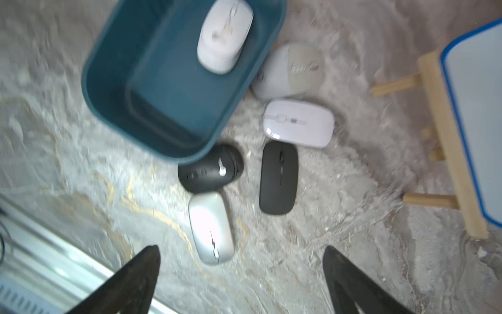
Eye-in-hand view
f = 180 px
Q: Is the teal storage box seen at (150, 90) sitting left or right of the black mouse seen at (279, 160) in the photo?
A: left
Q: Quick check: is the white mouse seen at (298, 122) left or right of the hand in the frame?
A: right
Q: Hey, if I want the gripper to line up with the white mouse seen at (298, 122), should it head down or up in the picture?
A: up
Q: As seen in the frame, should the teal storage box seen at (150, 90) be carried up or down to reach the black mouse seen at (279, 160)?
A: down
